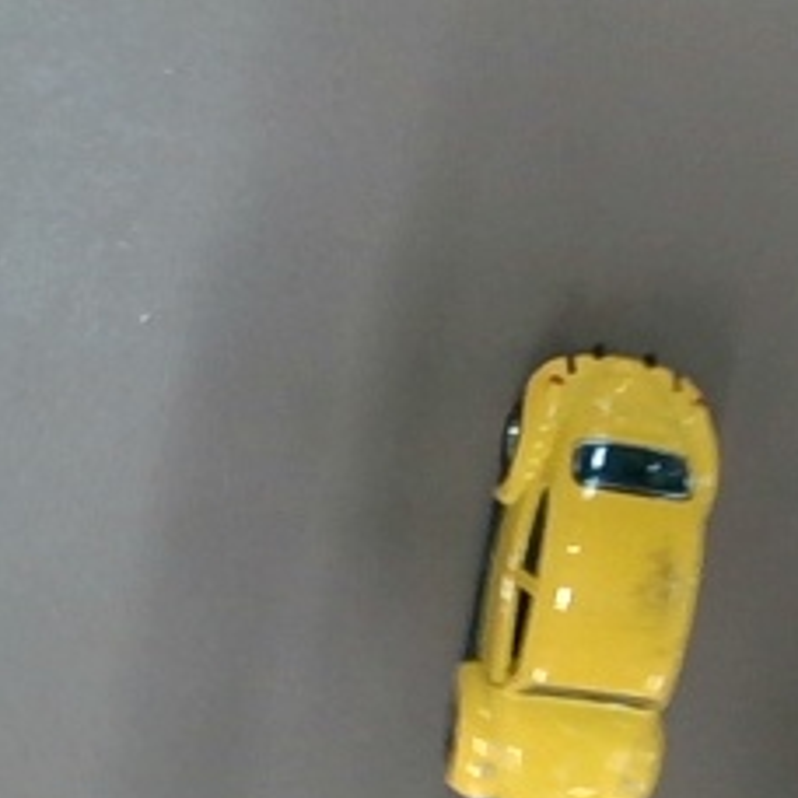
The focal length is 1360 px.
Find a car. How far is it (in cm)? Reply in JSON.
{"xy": [582, 589], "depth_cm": 28.0}
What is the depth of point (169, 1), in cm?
28.6
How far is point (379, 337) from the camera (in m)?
0.303
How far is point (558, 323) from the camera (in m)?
0.308
